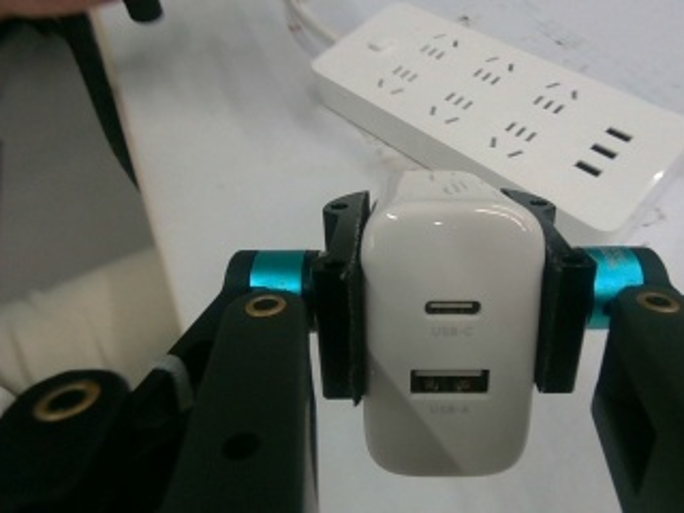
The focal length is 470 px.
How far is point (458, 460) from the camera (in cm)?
9.5
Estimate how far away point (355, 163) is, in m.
0.287
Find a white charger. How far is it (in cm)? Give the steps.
Pixel: (452, 257)
Edge pixels: (366, 323), (537, 323)
Size in pixels = 537 − 366 = 171 px
True size ≈ 3.2 cm
Depth = focal length × true size ÷ size in pixels = 470 × 3.2 ÷ 171 = 8.8 cm
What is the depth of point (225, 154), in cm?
30.9
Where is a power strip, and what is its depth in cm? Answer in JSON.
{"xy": [484, 112], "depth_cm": 25.4}
